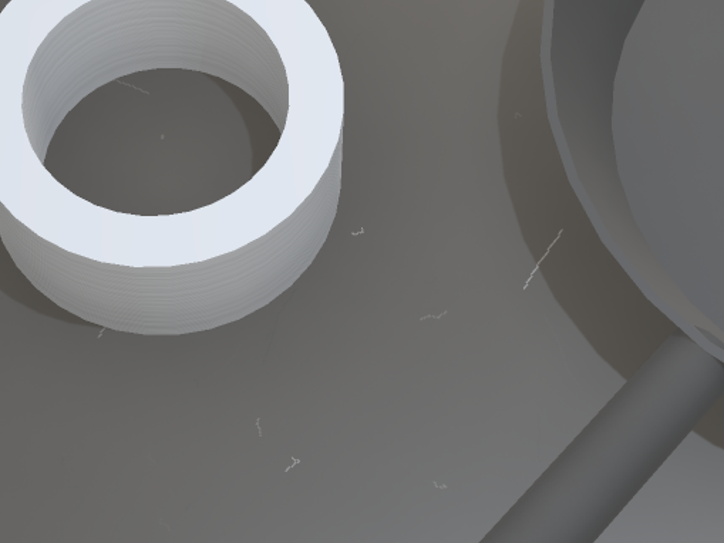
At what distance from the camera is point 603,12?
1.987 feet

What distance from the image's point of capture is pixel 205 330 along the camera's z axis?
577mm

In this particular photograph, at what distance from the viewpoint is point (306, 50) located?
56.3 cm

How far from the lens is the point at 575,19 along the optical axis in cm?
58.9

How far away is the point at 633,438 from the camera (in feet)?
1.681

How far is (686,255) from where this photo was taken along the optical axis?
588 millimetres

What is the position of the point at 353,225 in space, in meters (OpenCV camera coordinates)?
(-0.003, -0.014, 0.593)

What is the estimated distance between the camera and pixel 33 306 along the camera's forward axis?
0.579 m

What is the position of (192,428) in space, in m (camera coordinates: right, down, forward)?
(-0.049, 0.046, 0.564)

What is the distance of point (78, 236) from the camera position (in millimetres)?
536

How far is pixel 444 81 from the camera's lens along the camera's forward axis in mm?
615

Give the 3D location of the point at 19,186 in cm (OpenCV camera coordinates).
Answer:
(-9.5, -2.4, 54.2)
